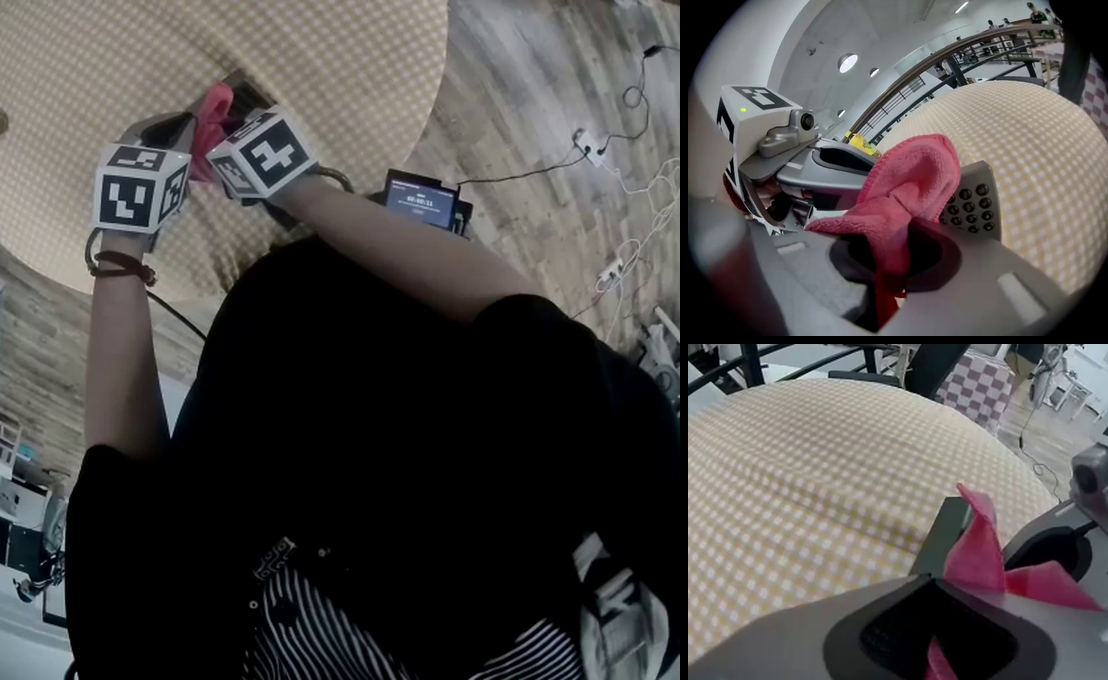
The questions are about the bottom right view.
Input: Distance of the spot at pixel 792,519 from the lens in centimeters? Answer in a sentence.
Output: The spot at pixel 792,519 sits about 26.6 centimetres away.
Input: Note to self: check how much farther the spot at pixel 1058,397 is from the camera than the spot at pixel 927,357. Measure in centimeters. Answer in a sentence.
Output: It's 193.5 centimetres farther away.
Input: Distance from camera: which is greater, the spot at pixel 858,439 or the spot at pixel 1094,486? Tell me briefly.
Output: The spot at pixel 858,439, by depth.
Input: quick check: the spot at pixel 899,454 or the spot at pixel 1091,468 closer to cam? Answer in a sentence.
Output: It's the spot at pixel 1091,468.
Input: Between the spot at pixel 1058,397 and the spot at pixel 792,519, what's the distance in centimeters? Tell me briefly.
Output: About 490.5 centimetres apart.
